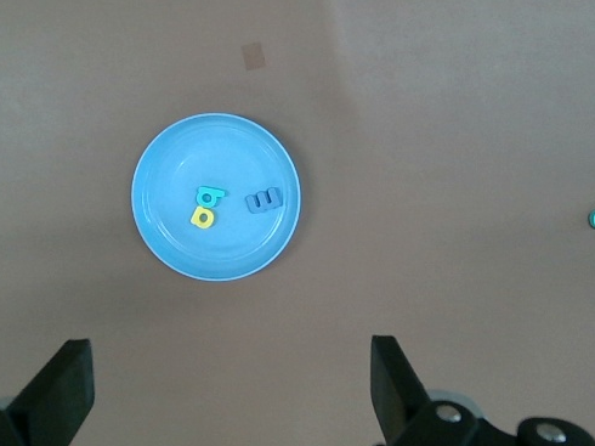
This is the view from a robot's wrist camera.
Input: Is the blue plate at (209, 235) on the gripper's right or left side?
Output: left
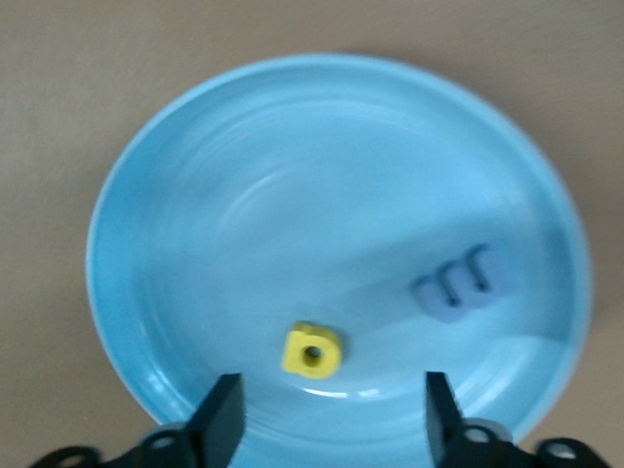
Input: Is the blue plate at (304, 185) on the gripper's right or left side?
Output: left
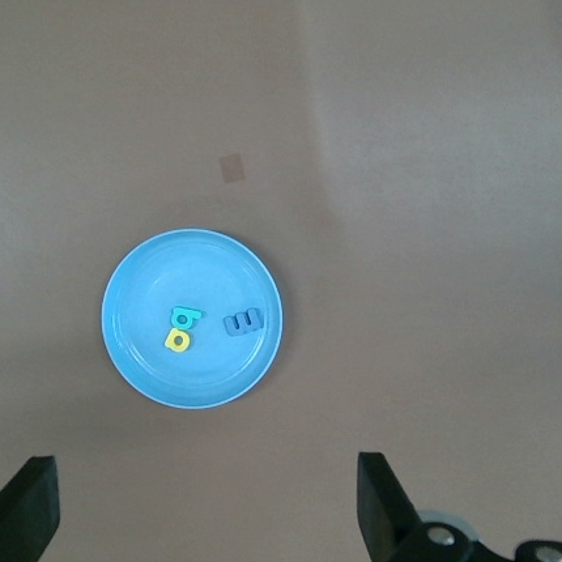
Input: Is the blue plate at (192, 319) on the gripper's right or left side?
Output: left
